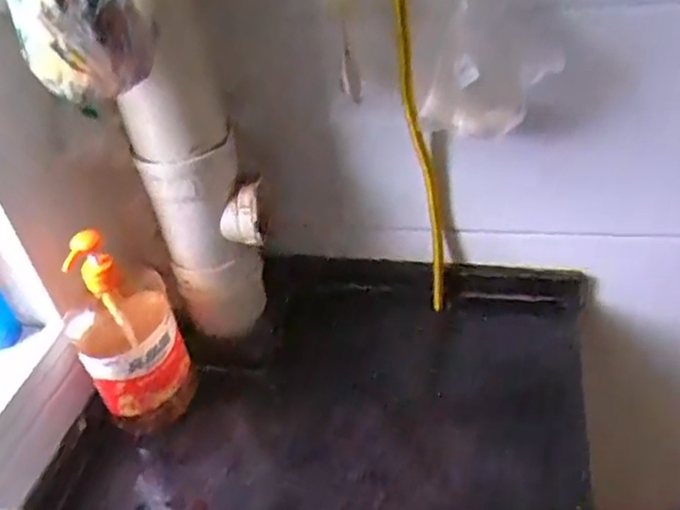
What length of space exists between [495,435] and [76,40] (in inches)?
34.03

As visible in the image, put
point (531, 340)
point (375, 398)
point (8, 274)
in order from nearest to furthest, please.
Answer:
point (8, 274), point (531, 340), point (375, 398)

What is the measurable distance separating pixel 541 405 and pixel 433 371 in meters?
0.176

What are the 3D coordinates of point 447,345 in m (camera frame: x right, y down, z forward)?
(0.162, 0.137, 0.985)

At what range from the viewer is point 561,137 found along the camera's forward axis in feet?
2.388

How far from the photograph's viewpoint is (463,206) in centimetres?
84.3

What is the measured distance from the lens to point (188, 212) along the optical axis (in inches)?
29.58

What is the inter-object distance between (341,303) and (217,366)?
209 millimetres

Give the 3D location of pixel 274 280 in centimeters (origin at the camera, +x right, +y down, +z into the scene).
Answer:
(-9.6, 3.7, 95.3)

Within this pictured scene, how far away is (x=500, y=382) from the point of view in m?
1.006

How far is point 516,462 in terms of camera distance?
106.1 cm

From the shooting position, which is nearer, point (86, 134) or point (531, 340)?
point (86, 134)

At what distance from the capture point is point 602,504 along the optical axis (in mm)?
1075

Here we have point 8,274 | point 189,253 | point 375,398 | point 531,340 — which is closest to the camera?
point 8,274

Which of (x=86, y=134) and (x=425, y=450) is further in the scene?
(x=425, y=450)

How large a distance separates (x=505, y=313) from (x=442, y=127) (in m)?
0.308

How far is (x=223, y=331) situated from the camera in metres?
0.858

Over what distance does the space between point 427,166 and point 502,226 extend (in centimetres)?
14.0

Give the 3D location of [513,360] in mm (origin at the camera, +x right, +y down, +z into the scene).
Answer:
(263, 160, 985)

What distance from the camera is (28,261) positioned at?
674mm

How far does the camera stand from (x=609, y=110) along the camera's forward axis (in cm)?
68.8

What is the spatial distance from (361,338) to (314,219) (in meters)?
0.218

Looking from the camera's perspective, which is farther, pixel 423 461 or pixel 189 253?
pixel 423 461
